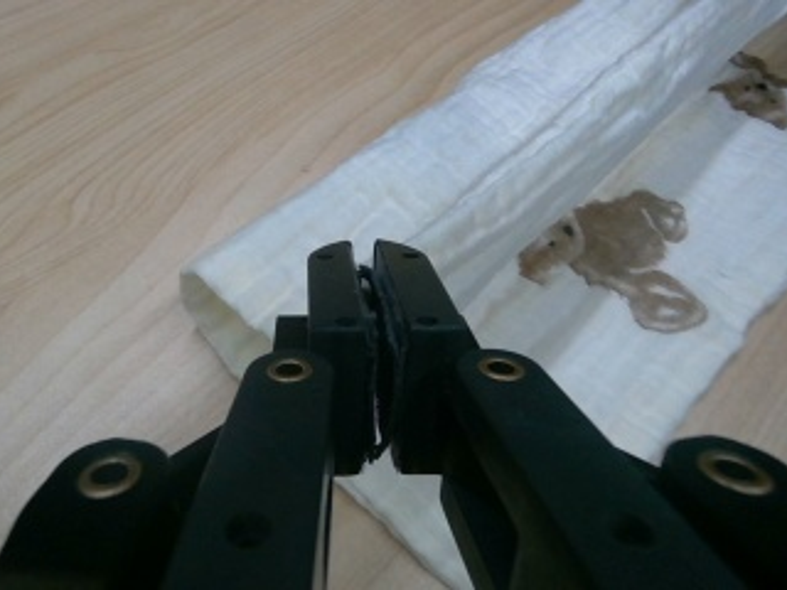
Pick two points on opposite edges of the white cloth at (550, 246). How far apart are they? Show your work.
True size ≈ 13.7 cm
Edges: (447, 96), (675, 426)
Apparent size = √((675 − 447)² + (426 − 96)²) = 401 px
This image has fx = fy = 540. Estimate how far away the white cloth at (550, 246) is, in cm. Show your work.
Depth = focal length × true size ÷ apparent size = 540 × 13.7 ÷ 401 = 18.4 cm
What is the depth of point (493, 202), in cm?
17.1
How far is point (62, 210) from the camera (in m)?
0.21
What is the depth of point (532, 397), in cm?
6.9
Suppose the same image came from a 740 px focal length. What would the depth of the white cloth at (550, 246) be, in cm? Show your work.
Depth = focal length × true size ÷ apparent size = 740 × 13.7 ÷ 401 = 25.3 cm
